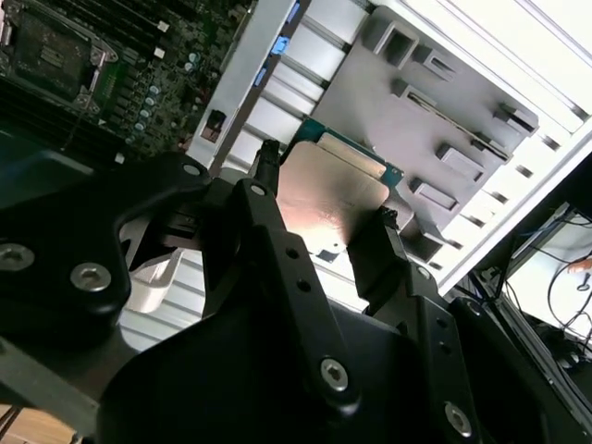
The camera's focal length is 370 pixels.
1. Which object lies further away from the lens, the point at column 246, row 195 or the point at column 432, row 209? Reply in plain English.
The point at column 432, row 209 sits farther back.
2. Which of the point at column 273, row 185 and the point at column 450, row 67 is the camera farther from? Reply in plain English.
The point at column 450, row 67 is deeper.
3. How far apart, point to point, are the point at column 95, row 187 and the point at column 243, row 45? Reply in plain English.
Looks like 14.6 centimeters.
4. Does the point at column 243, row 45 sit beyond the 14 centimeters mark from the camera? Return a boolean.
True
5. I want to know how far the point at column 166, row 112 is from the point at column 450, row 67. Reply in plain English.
roughly 27.7 centimeters
